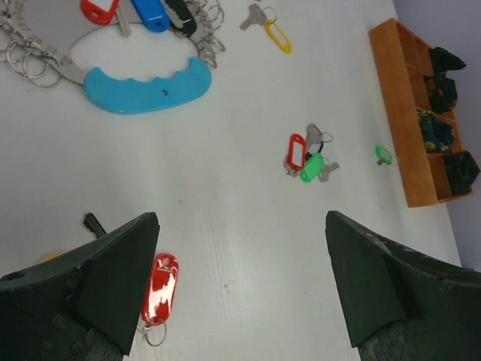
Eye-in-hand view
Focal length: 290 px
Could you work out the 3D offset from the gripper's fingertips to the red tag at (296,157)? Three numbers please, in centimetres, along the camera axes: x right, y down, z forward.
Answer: (6.1, -4.5, 18.6)
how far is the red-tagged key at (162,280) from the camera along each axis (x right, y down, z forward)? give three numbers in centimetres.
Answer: (-5.9, 7.2, 21.0)
